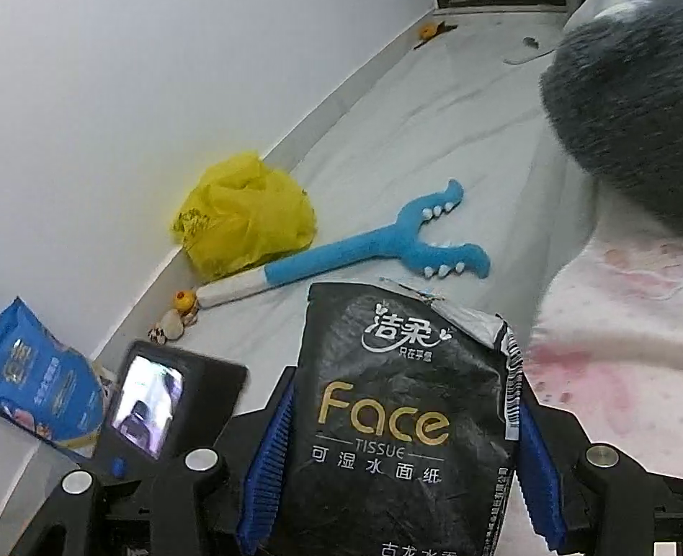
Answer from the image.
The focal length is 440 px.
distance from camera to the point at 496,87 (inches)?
Roughly 50.6 in from the viewpoint.
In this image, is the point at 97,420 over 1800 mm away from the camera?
Nope.
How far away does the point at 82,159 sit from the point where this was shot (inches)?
30.5 in, roughly.
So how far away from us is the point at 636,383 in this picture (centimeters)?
Somewhere near 16.3 cm.
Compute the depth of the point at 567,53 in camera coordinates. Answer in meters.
0.193 m, roughly.
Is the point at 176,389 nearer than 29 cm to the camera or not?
Yep.
